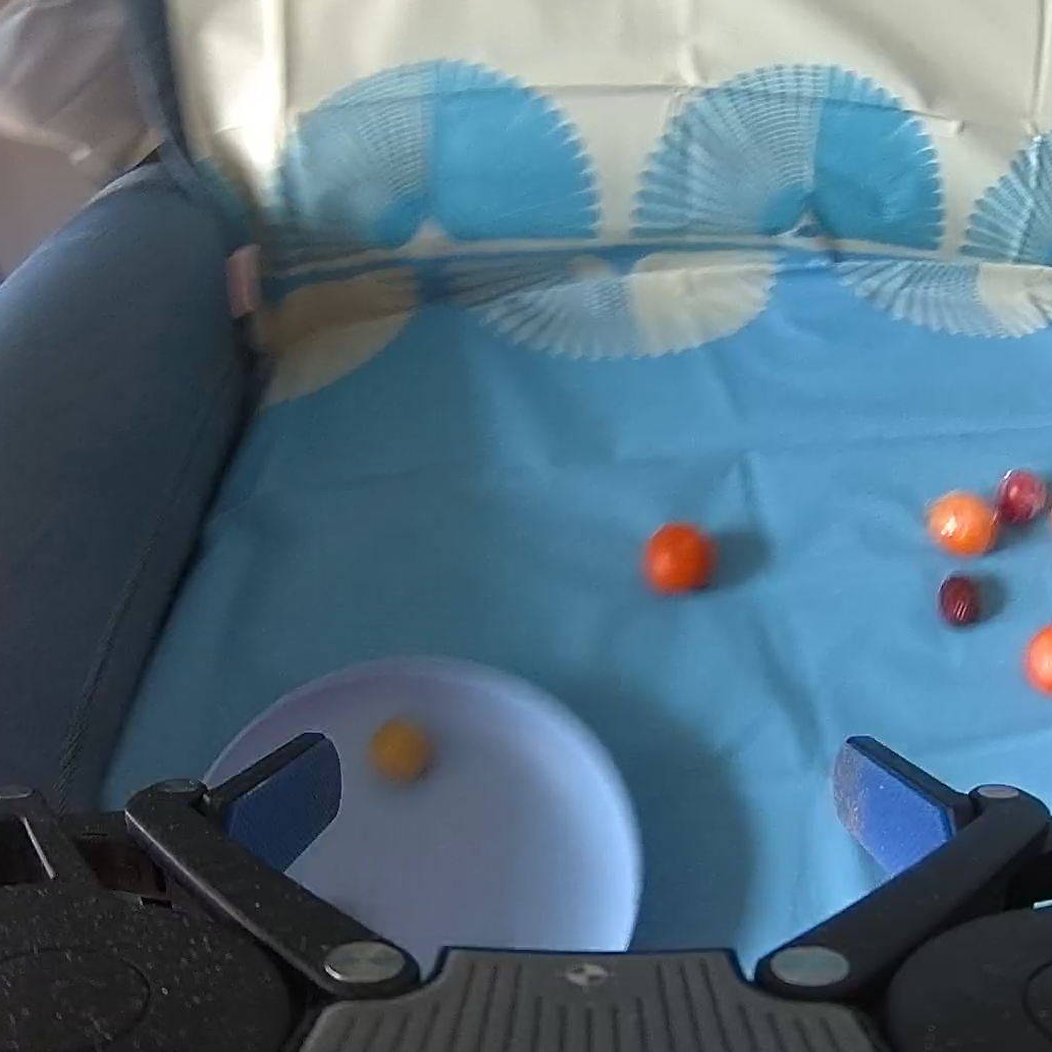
Q: Estimate the distance that separates the blue sofa armrest seen at x=3, y=490 and the small yellow fruit seen at x=398, y=747. Round it. Answer in a sentence.
A: In the real scene, the blue sofa armrest and the small yellow fruit are separated by 0.24 m, point to point.
Q: For the log: distance between the cloth-covered backrest seen at x=717, y=113 and the pale plate seen at x=513, y=857? Round it. Answer in a sentence.
A: Going straight from the cloth-covered backrest to the pale plate covers 0.53 m.
Q: Find the true width of the small yellow fruit. Round it. Answer in a sentence.
A: The true width of the small yellow fruit is 0.03 m.
Q: How far away from the viewer does the cloth-covered backrest sit? Round it. Answer in a sentence.
A: The camera sees the cloth-covered backrest at a depth of 0.51 m.
Q: Range to the small yellow fruit? Round it. Answer in a sentence.
A: The camera sees the small yellow fruit at a depth of 0.32 m.
